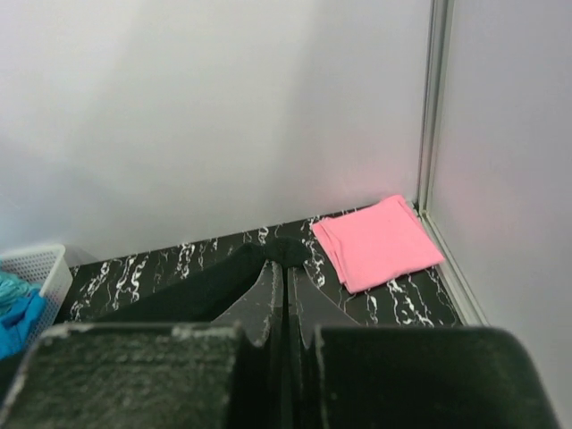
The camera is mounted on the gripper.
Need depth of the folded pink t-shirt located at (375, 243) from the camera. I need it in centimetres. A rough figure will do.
Estimated at 82 cm.
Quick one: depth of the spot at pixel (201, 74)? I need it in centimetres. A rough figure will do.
Roughly 65 cm.
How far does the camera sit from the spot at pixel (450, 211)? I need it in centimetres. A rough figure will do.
It's 77 cm away.
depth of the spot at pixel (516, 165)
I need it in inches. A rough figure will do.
20 in from the camera.
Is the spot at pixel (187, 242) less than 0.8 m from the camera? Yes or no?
No.
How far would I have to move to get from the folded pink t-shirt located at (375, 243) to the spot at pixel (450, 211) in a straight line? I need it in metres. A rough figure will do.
About 0.18 m.
